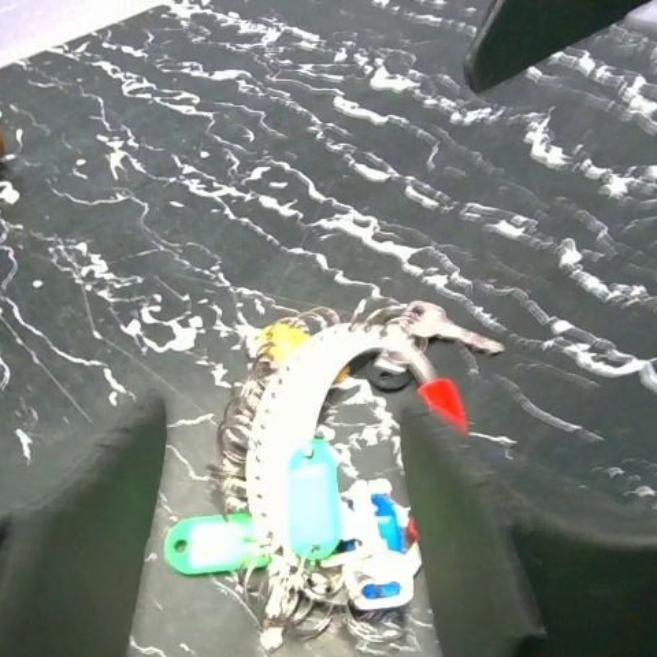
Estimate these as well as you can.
Drawing a vertical divider line midway between the green tag seen at (x=210, y=546) and the blue tag seen at (x=315, y=496), which side of it is the green tag seen at (x=210, y=546) on, left or right?
left

To push the green tag seen at (x=210, y=546) aside, should the gripper travel along the left or right part of the frame?
left

